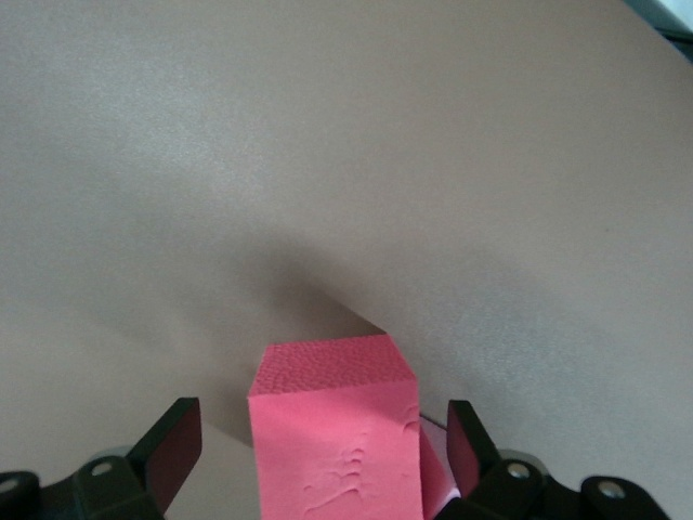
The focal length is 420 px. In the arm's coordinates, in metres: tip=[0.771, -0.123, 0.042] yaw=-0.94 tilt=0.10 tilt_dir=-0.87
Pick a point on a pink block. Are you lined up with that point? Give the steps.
Pink block: at (336, 401)
Spot straight below the gripper: (323, 423)
Gap right in the image ~ 0.005 m
Gap up in the image ~ 0.015 m
Image right, in the arm's axes = (cos(yaw), sin(yaw)) = (cos(-0.94), sin(-0.94)) = (0.590, -0.808)
Image up, in the arm's axes = (-sin(yaw), cos(yaw)) = (0.808, 0.590)
Move = gap right * image right + gap up * image up = 0.005 * (0.590, -0.808) + 0.015 * (0.808, 0.590) = (0.015, 0.005) m
Goal = tip + move = (0.771, -0.123) + (0.015, 0.005) = (0.786, -0.118) m
Distance to move = sqrt(0.015**2 + 0.005**2) = 0.016 m
Lined up (within 0.02 m)? 0.016 < 0.02, so yes
